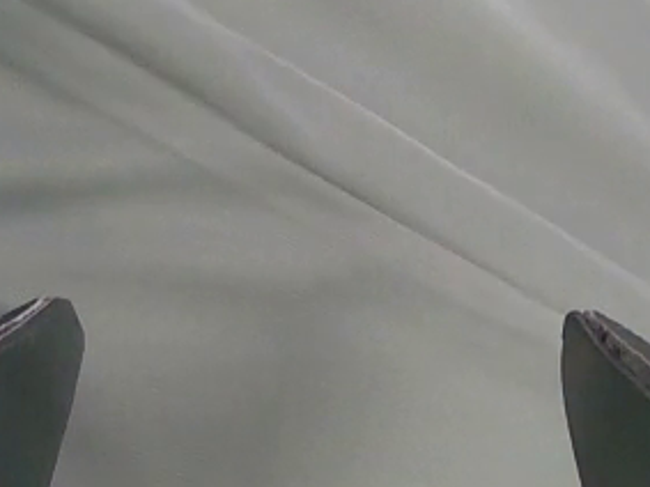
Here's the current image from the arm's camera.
Relative to the camera, the point at (141, 343) is deeper than the point at (616, 416) by 0.069 meters.
By my estimate, the point at (432, 210) is 0.225 meters from the camera.
Between the point at (504, 127) and the point at (17, 223), the one closer to the camera is the point at (17, 223).
The segment joining the point at (141, 343) and the point at (524, 426) has a length of 0.110 meters.
The point at (194, 226) has a depth from the camera of 0.192 meters.
Seen from the camera, the point at (524, 426) lies at a depth of 0.242 meters.
